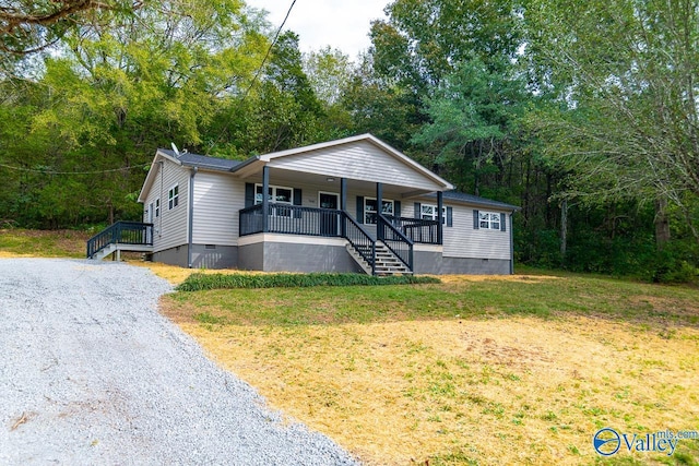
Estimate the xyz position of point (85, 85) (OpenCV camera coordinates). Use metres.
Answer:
(-13.72, -7.67, 25.34)

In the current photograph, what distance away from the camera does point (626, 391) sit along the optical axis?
5320 millimetres

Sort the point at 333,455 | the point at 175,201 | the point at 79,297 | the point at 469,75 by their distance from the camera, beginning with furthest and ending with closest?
the point at 469,75 > the point at 175,201 > the point at 79,297 > the point at 333,455

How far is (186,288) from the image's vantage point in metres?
10.7

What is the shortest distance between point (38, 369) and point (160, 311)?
317cm

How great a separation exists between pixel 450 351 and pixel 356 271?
9.50 meters

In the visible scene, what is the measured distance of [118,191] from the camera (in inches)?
1050

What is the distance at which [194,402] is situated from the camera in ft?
15.5

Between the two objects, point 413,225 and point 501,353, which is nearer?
point 501,353

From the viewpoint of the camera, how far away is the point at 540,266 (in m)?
27.7

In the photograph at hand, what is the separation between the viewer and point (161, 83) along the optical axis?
2767cm

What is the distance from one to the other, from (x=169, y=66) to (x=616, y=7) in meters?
23.7

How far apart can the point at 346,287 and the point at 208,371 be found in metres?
7.12

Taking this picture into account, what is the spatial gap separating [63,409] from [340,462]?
2.57 m

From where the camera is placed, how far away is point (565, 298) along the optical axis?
11742mm

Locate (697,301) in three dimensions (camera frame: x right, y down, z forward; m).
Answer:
(9.10, 1.80, 12.74)

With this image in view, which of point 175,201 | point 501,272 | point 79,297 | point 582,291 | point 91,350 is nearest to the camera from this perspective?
point 91,350

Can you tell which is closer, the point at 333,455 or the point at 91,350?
the point at 333,455

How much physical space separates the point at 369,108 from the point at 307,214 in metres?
19.0

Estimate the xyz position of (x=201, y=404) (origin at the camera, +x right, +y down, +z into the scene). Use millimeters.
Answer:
(-1419, 1644, 4672)

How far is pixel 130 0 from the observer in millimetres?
6570

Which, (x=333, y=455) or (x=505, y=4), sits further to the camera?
(x=505, y=4)

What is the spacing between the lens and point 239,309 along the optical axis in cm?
902
